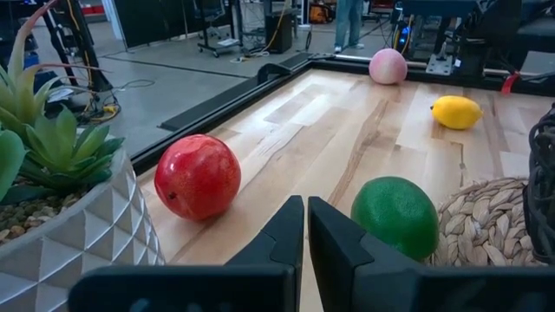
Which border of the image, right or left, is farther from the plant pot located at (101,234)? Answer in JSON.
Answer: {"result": "right"}
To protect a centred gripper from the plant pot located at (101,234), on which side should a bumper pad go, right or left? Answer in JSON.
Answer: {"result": "left"}
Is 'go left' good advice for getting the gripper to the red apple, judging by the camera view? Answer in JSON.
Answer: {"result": "yes"}
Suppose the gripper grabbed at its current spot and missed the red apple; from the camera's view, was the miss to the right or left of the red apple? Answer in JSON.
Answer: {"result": "right"}
